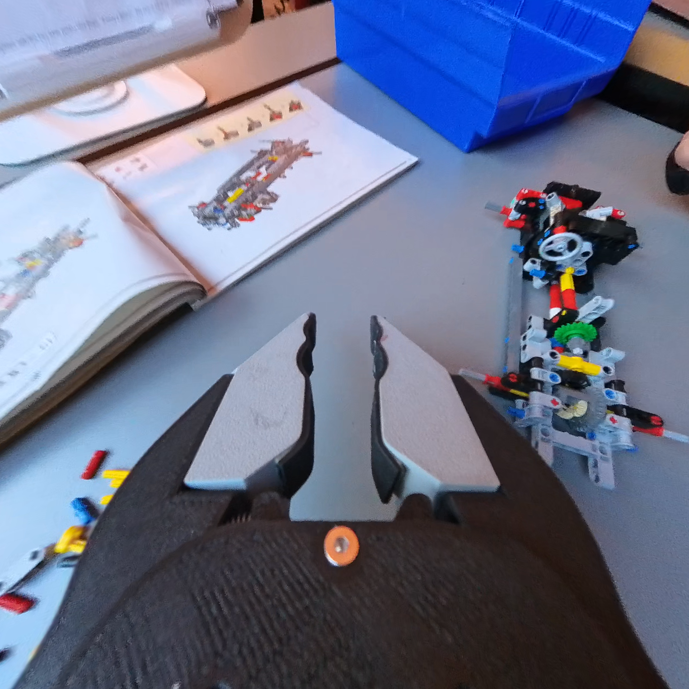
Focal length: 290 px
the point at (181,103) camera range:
33.2 cm
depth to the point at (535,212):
25.0 cm
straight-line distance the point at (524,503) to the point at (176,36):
40.8 cm
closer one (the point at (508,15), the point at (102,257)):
the point at (102,257)
